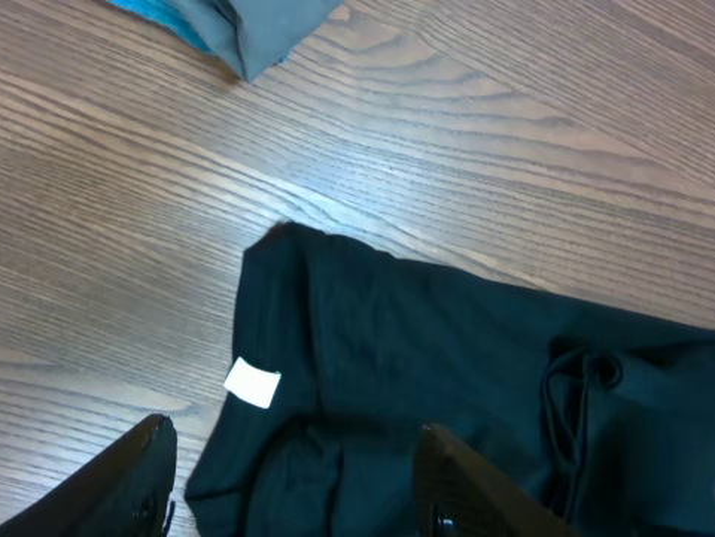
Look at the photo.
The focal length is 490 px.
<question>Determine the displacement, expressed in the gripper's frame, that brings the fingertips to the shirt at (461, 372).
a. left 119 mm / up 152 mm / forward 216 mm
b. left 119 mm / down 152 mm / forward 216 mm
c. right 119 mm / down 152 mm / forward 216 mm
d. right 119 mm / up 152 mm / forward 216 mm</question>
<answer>c</answer>
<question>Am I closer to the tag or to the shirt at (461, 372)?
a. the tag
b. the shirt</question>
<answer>a</answer>
